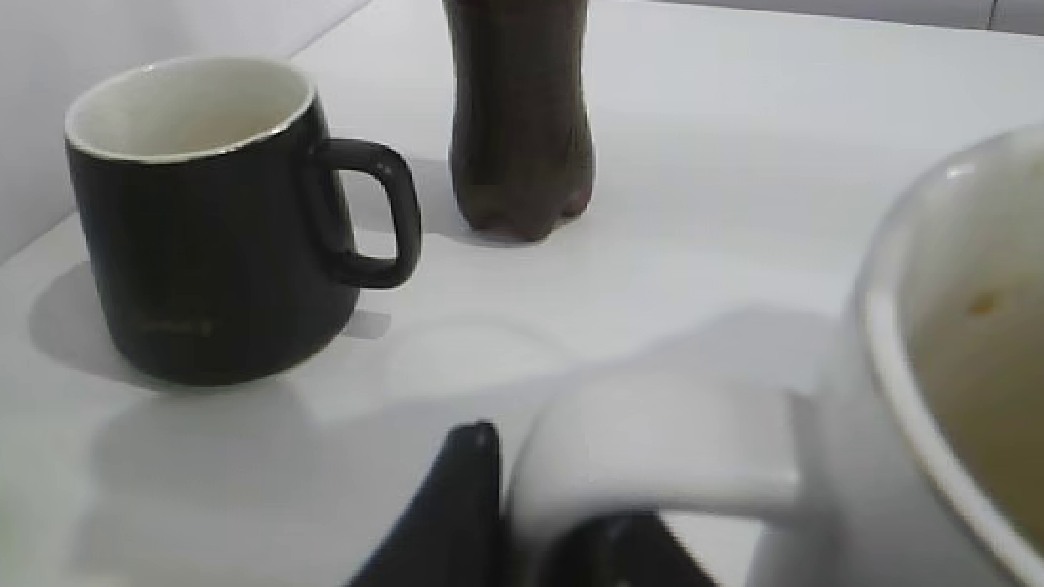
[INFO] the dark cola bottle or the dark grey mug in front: The dark grey mug.
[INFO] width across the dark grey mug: 0.107m.
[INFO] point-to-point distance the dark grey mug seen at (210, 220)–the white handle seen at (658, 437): 0.231m.
